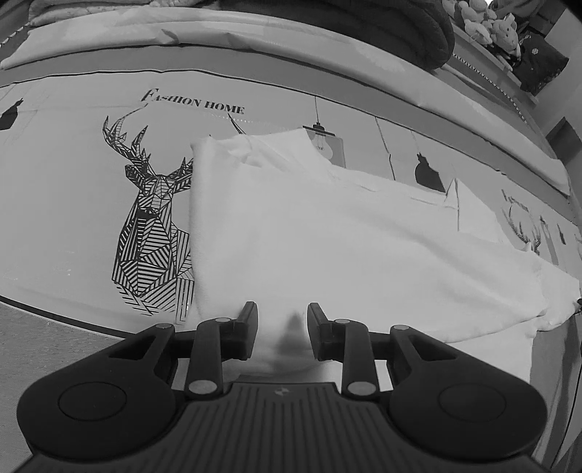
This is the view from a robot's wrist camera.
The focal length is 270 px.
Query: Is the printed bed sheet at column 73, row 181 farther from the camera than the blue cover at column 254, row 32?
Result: No.
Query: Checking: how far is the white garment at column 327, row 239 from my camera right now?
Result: 238 millimeters.
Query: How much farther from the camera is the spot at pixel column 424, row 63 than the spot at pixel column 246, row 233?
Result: 303 millimeters.
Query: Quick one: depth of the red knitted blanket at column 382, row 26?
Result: 433 millimeters.
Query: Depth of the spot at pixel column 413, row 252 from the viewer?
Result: 265 millimeters.
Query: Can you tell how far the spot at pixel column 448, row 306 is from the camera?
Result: 244 millimeters.
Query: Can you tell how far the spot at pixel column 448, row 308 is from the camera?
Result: 244 millimeters.
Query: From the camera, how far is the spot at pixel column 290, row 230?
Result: 227 millimeters.
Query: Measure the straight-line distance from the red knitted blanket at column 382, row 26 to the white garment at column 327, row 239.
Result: 556 millimeters.
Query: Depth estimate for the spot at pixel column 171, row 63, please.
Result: 300 millimeters.
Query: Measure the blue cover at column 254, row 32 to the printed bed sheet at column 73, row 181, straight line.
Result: 371 millimeters.
